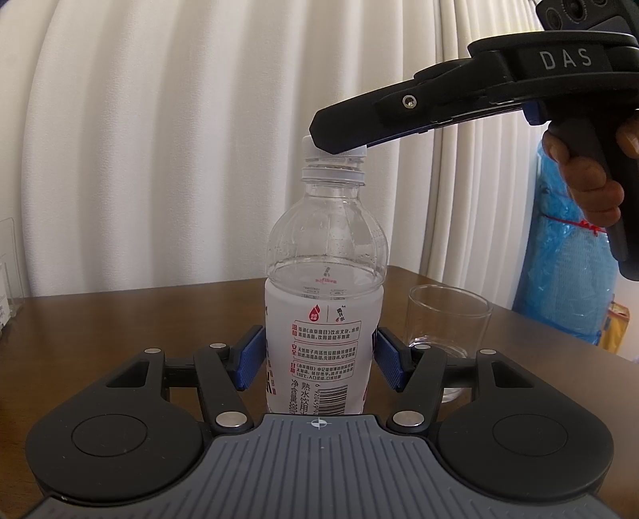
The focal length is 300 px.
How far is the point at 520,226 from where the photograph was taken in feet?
3.35

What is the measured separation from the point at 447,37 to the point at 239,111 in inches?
24.31

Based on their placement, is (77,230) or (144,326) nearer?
(144,326)

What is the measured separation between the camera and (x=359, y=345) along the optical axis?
132 millimetres

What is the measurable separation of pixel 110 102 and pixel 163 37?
0.14 m

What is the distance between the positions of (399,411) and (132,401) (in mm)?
68

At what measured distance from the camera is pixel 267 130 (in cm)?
48.8

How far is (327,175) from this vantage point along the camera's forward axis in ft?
0.41

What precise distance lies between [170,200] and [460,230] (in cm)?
66.4

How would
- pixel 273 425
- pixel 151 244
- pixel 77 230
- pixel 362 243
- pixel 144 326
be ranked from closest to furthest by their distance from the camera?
pixel 273 425, pixel 362 243, pixel 144 326, pixel 77 230, pixel 151 244

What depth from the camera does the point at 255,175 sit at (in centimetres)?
50.2

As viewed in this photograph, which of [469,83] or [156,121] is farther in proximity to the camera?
[156,121]

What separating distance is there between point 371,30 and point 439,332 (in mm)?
651

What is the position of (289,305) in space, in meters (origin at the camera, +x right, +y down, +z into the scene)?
(-0.014, 0.017, 0.125)

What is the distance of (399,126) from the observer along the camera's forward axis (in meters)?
0.10

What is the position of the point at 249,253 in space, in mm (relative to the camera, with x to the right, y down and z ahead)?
(-133, -19, 535)

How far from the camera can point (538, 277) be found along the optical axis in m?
1.08

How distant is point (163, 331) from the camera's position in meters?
0.30

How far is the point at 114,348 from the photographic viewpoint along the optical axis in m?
0.25

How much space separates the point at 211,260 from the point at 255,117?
26.0 cm

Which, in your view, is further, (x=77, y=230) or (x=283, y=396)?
(x=77, y=230)

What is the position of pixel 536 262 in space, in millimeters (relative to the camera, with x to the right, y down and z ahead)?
(961, -5, 1089)

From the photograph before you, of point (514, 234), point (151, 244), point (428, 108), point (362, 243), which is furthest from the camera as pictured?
point (514, 234)
